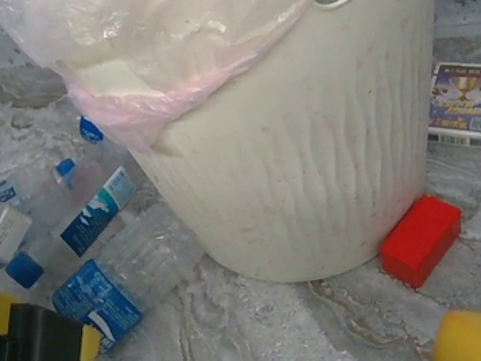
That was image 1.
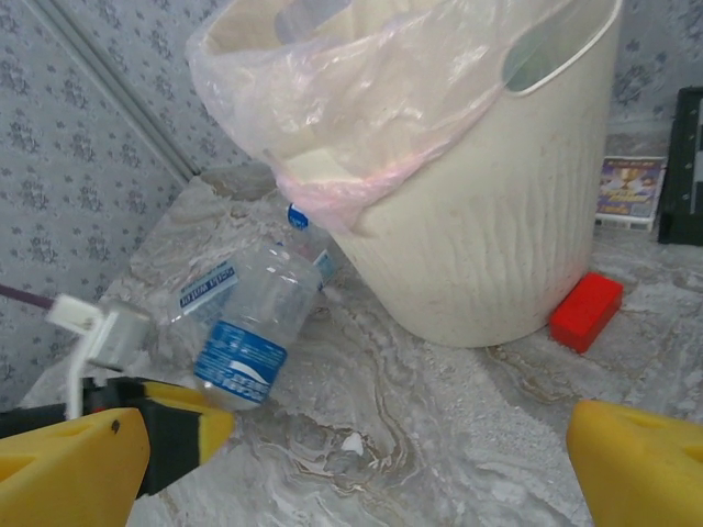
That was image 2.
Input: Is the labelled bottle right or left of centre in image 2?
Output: Left
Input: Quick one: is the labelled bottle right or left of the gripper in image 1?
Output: Left
